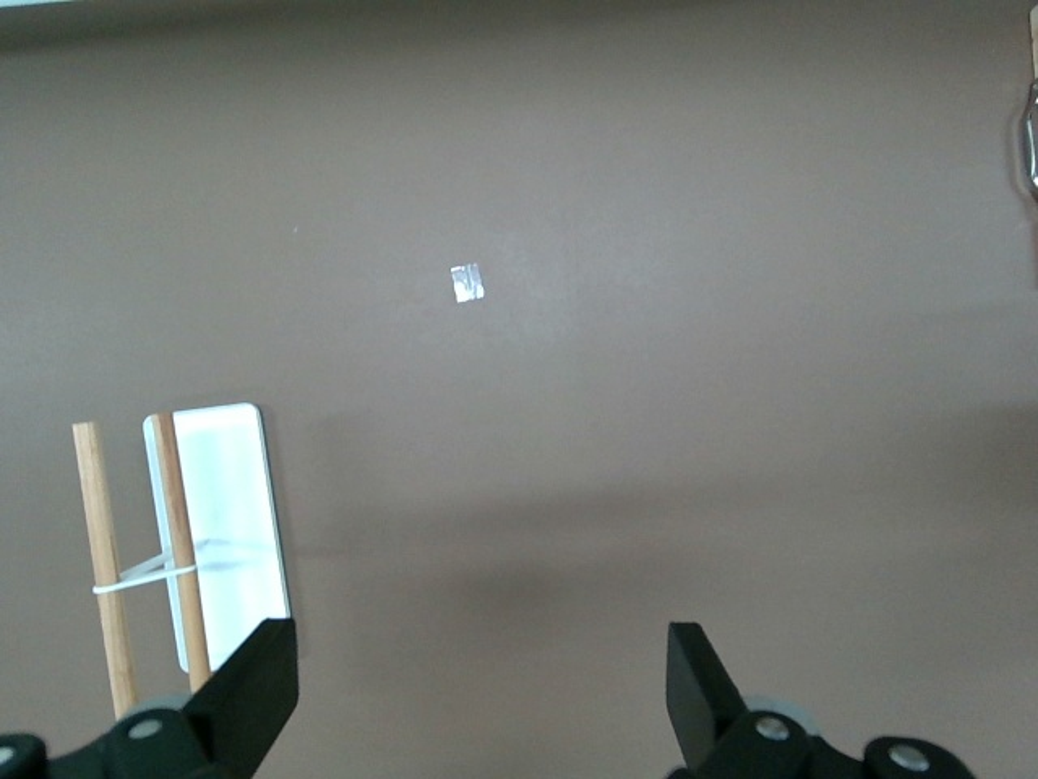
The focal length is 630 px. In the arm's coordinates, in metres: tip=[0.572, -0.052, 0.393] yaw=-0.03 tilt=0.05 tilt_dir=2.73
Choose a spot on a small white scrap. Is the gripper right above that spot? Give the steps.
Small white scrap: pixel (466, 276)
Spot straight below the gripper: (532, 434)
Offset right in the picture ~ -0.056 m
Offset up in the picture ~ 0.141 m
Picture right, in the arm's axes = (cos(yaw), sin(yaw)) = (cos(-0.03), sin(-0.03)) = (1.000, -0.030)
Picture up, in the arm's axes = (-sin(yaw), cos(yaw)) = (0.030, 1.000)
Move = offset right * picture right + offset up * picture up = -0.056 * (1.000, -0.030) + 0.141 * (0.030, 1.000) = (-0.052, 0.143) m
Goal = tip + move = (0.572, -0.052) + (-0.052, 0.143) = (0.520, 0.091) m
Distance to move = sqrt((-0.052)**2 + 0.143**2) = 0.152 m
Lined up (within 0.02 m)? 0.152 >= 0.02, so no
